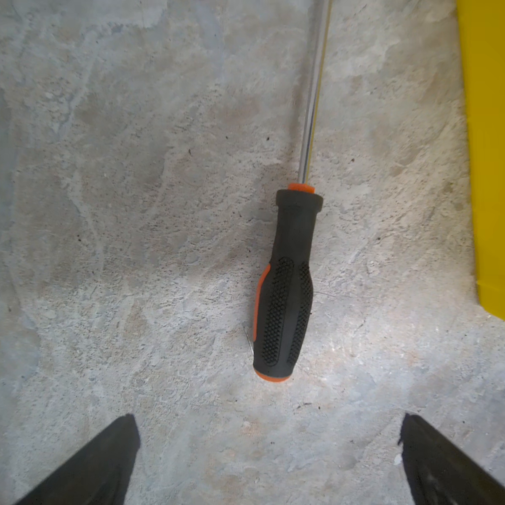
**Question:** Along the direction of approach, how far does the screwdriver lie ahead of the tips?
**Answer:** About 5.7 cm.

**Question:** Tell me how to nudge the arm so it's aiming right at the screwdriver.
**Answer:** Right by 0.5 cm and up by 1.0 cm.

